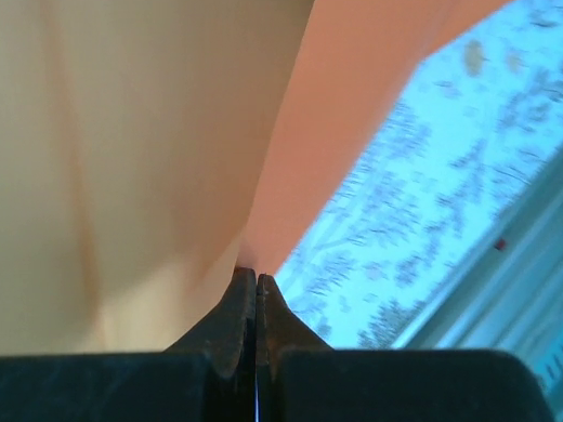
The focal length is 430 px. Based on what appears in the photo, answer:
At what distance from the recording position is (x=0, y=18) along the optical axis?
146 millimetres

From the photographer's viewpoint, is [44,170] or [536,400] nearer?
[536,400]

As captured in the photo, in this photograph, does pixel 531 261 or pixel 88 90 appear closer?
pixel 88 90

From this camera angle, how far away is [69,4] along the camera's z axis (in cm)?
15.7

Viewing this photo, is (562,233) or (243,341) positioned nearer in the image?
(243,341)

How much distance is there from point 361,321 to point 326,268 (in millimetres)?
41

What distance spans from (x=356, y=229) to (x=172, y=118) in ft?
0.377

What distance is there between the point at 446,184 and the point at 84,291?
0.213 meters

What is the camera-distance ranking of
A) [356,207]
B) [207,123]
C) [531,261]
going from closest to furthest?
[207,123], [356,207], [531,261]

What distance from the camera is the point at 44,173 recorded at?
0.513 feet

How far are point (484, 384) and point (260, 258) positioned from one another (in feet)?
0.397

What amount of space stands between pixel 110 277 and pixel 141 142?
5.8 cm

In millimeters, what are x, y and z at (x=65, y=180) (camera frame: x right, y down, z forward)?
(-84, -12, 160)

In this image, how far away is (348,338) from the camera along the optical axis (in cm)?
23.8

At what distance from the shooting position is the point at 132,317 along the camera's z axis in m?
0.177

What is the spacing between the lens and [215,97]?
0.189m

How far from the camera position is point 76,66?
15.9 centimetres

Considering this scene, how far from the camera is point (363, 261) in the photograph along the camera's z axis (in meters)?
0.239

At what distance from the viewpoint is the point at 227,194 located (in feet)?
0.639

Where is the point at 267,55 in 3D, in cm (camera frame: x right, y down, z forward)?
(-0.7, -7.2, 20.0)

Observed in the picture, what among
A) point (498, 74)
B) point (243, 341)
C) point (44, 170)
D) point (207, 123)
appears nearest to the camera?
point (243, 341)

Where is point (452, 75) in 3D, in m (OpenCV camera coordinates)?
(0.101, -0.081, 0.262)

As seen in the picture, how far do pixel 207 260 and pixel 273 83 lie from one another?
8.8cm
